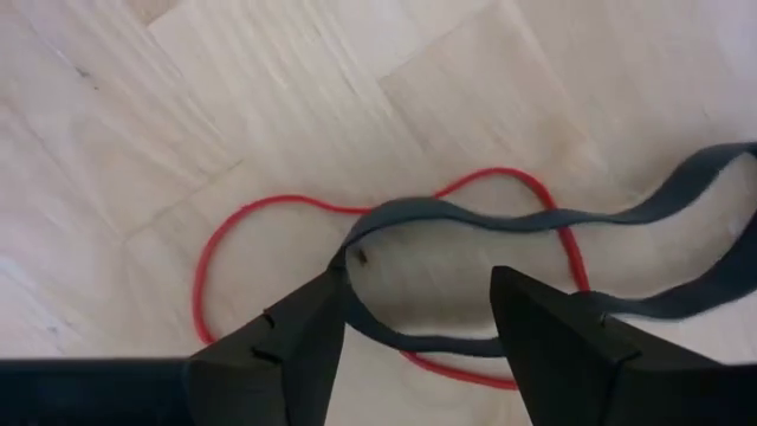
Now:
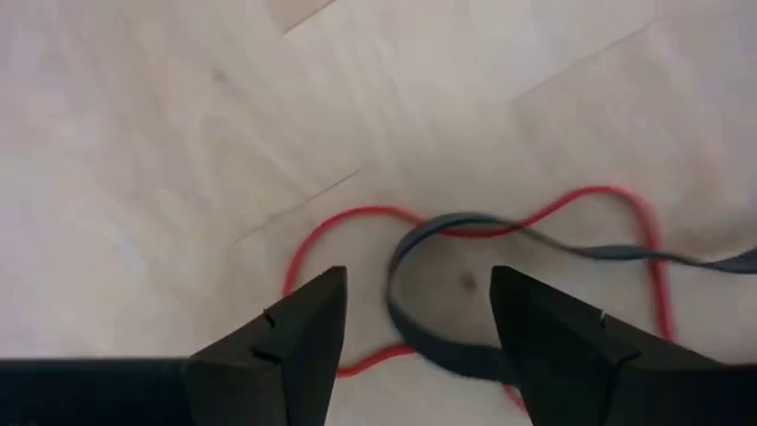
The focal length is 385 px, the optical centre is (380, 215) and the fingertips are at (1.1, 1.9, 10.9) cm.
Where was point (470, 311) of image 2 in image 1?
[368, 282]
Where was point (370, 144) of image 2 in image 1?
[251, 134]
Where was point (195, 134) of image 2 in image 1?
[65, 136]
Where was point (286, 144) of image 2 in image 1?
[164, 140]
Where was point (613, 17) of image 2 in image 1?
out of view
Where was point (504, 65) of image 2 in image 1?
[370, 46]
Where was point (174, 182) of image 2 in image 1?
[48, 187]
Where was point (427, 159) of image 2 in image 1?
[310, 145]
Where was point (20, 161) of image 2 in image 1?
out of view
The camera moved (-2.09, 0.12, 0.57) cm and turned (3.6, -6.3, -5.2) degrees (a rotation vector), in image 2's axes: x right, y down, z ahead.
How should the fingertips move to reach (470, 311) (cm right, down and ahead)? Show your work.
Match in image 1: (368, 282)
Lens distortion: small
With the camera's turn undone = (368, 282) rotated by (-3.6, 6.3, 5.2) degrees = (403, 308)
Parallax in x = 403 - 470 = -67 px
Pixels from centre = 403 - 380 = 23 px
Depth = (focal length · move right - pixels from centre · move ahead) / parallax = (385 · (-2.09) - 23 · 0.57) / (-67) = (-804.65 - 13.11) / (-67) = -817.76 / (-67) = 12.2 cm
Right of the camera = (x - centre x) · depth / focal length = (470 - 380) · 12.2 / 385 = 2.9 cm
Down from the camera = (y - centre y) · depth / focal length = (311 - 215) · 12.2 / 385 = 3.0 cm
From the fingertips = (right, down, depth) - fingertips = (2.9, 3.0, 12.2) - (1.1, 1.9, 10.9) = (1.8, 1.1, 1.3) cm
Between the fingers? maybe
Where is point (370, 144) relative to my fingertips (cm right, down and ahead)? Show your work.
Match in image 1: (251, 134)
Lens distortion: small
With the camera's turn undone = (251, 134) rotated by (-3.6, 6.3, 5.2) degrees = (304, 152)
Parallax in x = 304 - 370 = -66 px
Pixels from centre = 304 - 380 = -76 px
Depth = (focal length · move right - pixels from centre · move ahead) / parallax = (385 · (-2.09) - (-76) · 0.57) / (-66) = (-804.65 - (-43.32)) / (-66) = -761.33 / (-66) = 11.5 cm
Right of the camera = (x - centre x) · depth / focal length = (370 - 380) · 11.5 / 385 = -0.3 cm
Down from the camera = (y - centre y) · depth / focal length = (144 - 215) · 11.5 / 385 = -2.1 cm
From the fingertips = (right, down, depth) - fingertips = (-0.3, -2.1, 11.5) - (1.1, 1.9, 10.9) = (-1.4, -4.0, 0.6) cm
Between the fingers? no
